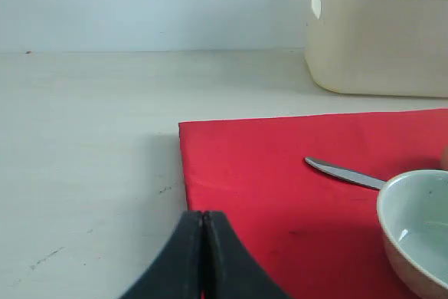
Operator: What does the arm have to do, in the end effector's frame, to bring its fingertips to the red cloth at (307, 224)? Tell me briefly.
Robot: Shift 0.088 m right, 0.110 m down and 0.175 m forward.
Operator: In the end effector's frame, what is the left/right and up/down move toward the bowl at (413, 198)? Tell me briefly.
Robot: The gripper should go 0.167 m right and 0.080 m down.
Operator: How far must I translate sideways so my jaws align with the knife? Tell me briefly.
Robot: For the knife: 0.143 m right.
